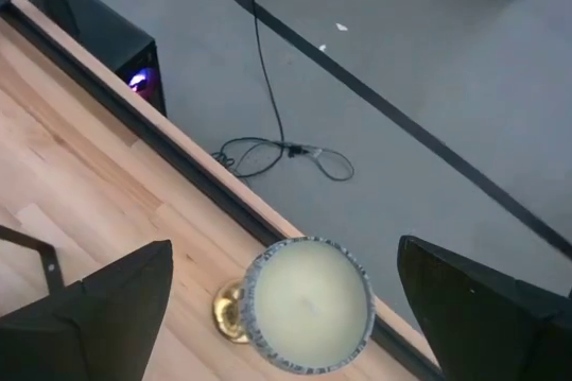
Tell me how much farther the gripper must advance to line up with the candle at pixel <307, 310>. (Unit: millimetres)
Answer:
30 mm
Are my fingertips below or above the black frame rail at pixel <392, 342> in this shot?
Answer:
above
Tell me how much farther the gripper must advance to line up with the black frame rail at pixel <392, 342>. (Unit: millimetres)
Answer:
187 mm
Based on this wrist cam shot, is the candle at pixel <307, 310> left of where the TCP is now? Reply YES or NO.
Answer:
NO
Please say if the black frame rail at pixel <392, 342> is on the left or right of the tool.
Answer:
right
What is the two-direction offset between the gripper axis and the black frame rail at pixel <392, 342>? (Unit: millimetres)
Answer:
right 133 mm and down 220 mm
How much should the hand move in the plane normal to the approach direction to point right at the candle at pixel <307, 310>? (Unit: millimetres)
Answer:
right 13 mm and down 48 mm
